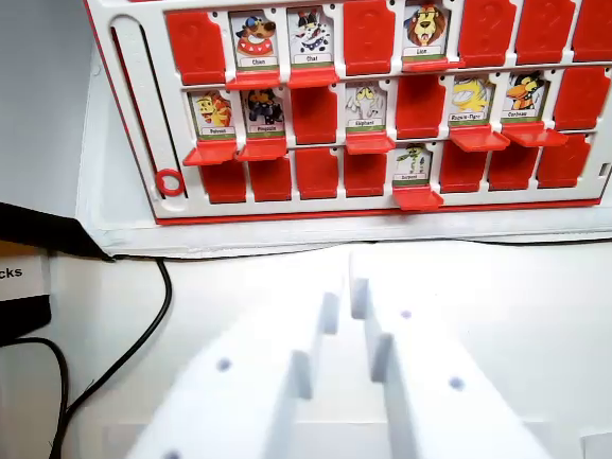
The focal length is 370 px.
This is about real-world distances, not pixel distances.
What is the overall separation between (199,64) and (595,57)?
0.225m

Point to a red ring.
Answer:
(168,181)

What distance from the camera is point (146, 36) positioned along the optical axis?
8.06 inches

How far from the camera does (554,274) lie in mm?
259

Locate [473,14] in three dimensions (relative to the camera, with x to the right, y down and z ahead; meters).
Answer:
(0.089, -0.115, 0.195)

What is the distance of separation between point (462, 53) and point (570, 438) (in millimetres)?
249

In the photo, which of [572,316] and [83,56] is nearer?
[572,316]

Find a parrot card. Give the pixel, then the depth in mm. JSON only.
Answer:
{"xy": [212, 113], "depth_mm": 236}

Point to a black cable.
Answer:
[141,338]

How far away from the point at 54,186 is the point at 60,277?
74mm

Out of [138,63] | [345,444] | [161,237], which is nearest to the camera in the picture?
[138,63]

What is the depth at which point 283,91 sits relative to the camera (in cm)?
22.0

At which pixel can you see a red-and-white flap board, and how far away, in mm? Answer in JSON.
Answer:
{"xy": [136, 111], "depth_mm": 230}

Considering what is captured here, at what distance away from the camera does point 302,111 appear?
0.225m

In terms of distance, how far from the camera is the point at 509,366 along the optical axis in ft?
0.813

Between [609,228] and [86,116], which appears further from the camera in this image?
[86,116]

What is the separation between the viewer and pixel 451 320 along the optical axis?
0.256 metres

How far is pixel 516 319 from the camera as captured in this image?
0.833 feet

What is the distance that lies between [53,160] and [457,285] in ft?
0.973

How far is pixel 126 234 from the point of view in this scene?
0.910 ft

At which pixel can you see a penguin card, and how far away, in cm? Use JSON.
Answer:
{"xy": [263, 111], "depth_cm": 23.0}

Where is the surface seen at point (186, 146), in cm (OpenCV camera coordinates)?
(-7.7, -5.4, 23.7)
